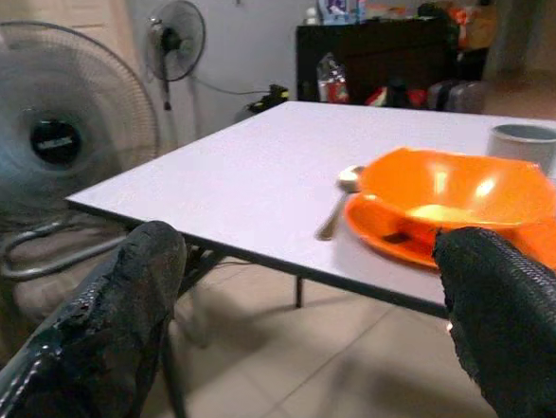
range to the surface at (444,241): 0.091 meters
greater camera distance (the orange bowl seen at (459,191), the orange plate seen at (540,243)): The orange bowl
farther object (the spoon seen at (329,227) | the surface at (13,189)): The surface at (13,189)
the grey mug seen at (526,143) camera range: 0.443 meters
depth of the surface at (248,228): 0.457 meters
the grey mug seen at (526,143) to the orange bowl seen at (459,191) dist: 0.106 meters
the surface at (143,216) distance to camera: 0.501 meters
